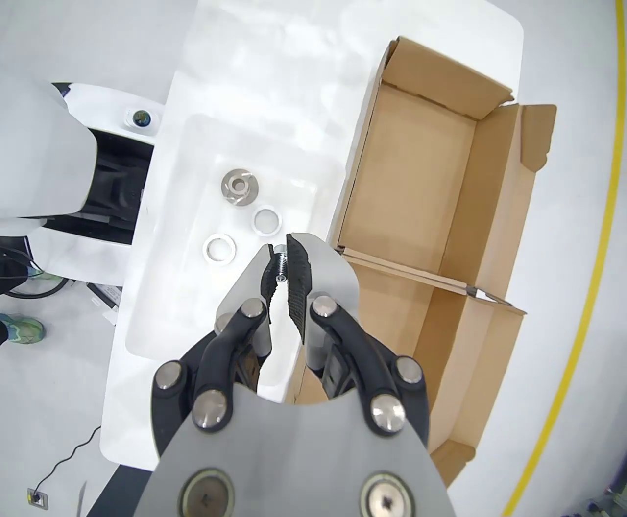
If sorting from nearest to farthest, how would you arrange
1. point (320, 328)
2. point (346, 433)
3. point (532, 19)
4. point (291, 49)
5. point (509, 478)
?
point (346, 433)
point (320, 328)
point (291, 49)
point (532, 19)
point (509, 478)

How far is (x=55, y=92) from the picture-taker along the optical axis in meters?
0.308

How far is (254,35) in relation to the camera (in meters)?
0.358

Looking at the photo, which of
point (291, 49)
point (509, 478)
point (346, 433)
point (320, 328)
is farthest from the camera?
point (509, 478)

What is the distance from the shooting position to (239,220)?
0.370 metres

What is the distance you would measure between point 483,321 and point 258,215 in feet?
1.525

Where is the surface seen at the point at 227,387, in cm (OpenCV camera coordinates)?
(-2.0, 3.6, 6.2)

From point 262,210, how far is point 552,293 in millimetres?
1733

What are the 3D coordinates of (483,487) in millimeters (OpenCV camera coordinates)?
(1093, 1411, 1240)

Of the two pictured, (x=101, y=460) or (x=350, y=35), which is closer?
(x=350, y=35)

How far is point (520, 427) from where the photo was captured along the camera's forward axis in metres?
1.233

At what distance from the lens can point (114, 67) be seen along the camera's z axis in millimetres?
910

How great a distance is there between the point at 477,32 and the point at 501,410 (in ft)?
5.690

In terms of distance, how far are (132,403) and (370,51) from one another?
2.267 ft

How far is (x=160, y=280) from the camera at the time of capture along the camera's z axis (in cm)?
36.3

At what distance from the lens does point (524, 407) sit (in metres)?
1.229

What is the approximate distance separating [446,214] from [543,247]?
1.347 m

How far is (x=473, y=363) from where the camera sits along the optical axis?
1.524 feet

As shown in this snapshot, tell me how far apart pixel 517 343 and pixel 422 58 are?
1.561 metres

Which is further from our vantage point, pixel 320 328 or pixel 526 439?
pixel 526 439

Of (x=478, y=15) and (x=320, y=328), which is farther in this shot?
(x=478, y=15)

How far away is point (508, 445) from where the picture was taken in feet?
4.047

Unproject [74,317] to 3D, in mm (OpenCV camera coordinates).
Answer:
(-917, 270, 925)
